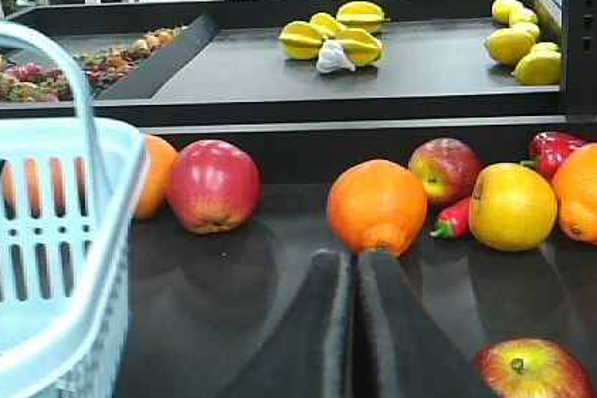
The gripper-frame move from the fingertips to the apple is 104 mm to the right, 211 mm down and 219 mm forward.
